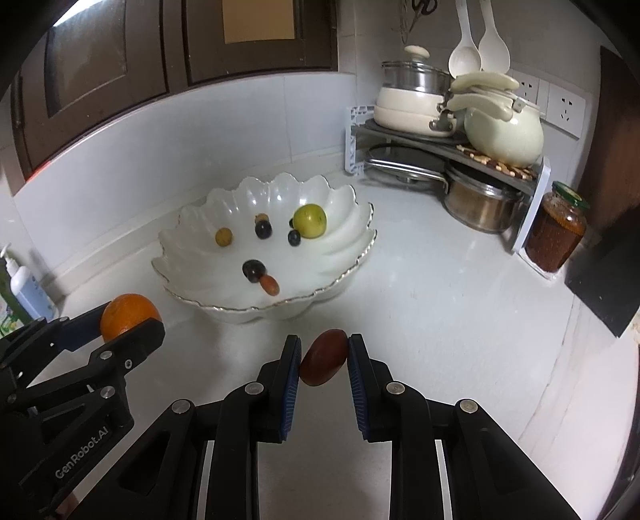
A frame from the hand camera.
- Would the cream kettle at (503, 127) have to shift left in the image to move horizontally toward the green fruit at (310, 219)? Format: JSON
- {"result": "yes"}
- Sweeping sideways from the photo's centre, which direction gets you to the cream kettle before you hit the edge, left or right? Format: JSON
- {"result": "right"}
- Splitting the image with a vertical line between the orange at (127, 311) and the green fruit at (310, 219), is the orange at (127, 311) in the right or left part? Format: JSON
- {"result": "left"}
